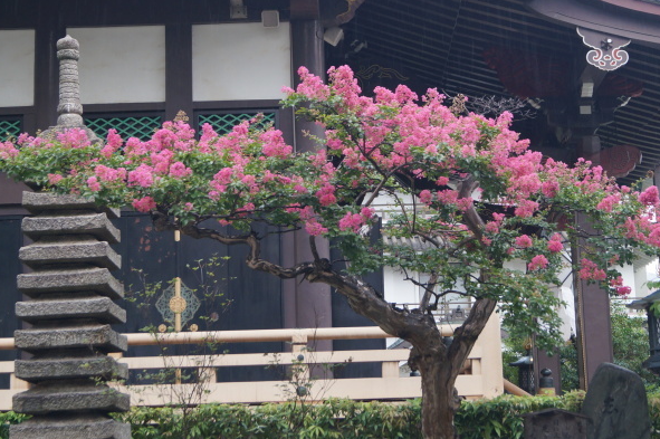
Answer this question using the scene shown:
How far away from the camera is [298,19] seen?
11.6 metres

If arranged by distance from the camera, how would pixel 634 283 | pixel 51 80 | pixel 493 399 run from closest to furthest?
pixel 493 399
pixel 51 80
pixel 634 283

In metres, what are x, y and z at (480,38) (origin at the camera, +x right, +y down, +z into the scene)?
(1.98, -2.38, 12.97)

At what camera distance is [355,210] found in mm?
7475

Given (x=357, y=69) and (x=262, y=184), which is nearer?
(x=262, y=184)

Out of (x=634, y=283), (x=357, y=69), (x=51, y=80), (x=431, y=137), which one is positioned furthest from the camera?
(x=634, y=283)

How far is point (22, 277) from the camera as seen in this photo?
8007mm

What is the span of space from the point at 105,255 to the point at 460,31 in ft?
21.9

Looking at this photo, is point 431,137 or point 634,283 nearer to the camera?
point 431,137

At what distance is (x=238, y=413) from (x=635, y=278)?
1032 inches

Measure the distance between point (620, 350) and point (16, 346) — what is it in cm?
1296

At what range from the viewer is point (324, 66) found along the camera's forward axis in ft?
41.9

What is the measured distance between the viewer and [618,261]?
8353mm

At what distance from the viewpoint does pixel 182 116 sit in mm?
8401

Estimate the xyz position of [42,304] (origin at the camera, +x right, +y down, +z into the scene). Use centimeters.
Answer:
(-229, 68, 796)

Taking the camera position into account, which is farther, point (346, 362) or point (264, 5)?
point (264, 5)

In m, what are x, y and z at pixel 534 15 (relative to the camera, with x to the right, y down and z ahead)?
(2.43, -2.44, 11.73)

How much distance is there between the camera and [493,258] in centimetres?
799

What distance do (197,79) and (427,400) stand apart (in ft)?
17.5

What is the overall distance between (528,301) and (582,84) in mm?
5477

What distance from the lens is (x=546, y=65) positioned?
1278 centimetres

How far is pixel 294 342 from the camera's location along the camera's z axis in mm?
9439

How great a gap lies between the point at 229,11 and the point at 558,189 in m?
5.24
